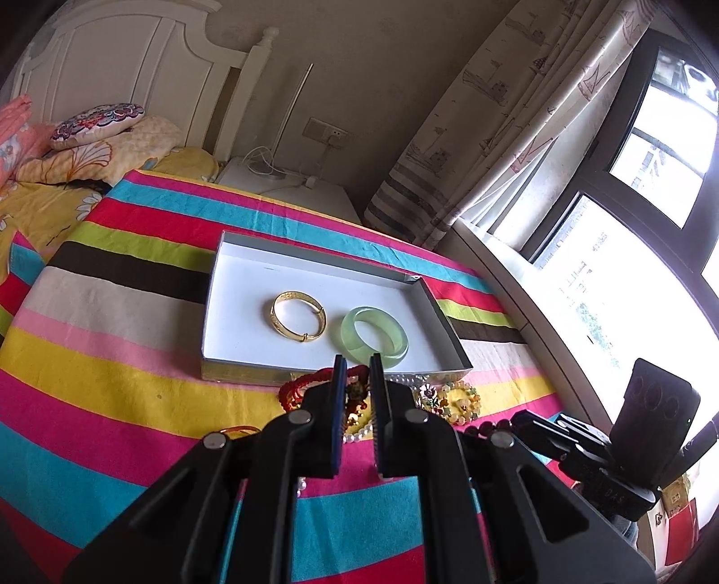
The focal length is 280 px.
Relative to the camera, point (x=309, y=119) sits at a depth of 94.4 centimeters.
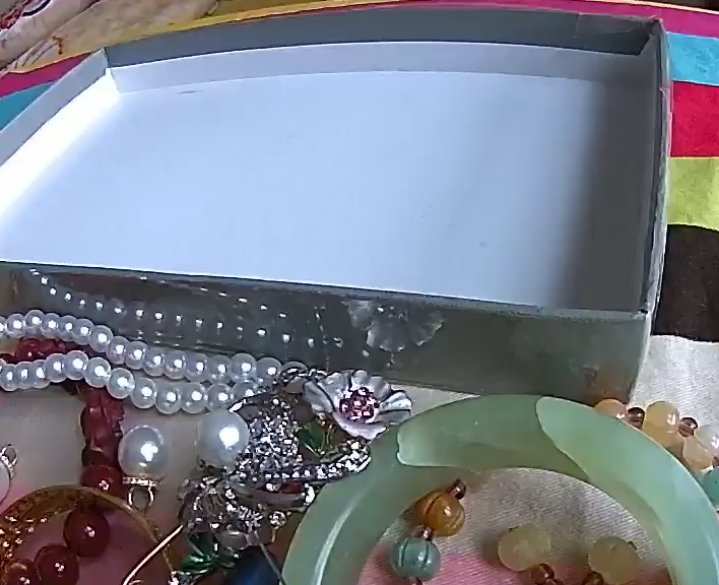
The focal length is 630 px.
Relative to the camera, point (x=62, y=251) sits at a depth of 22.1 centimeters.
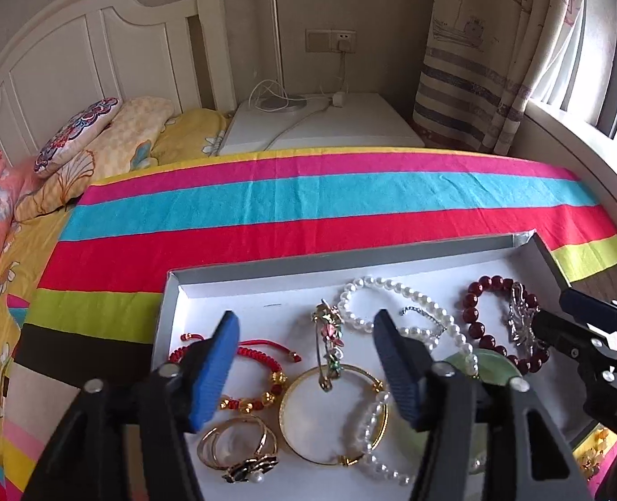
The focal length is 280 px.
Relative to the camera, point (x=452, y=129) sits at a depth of 63.4 centimeters.
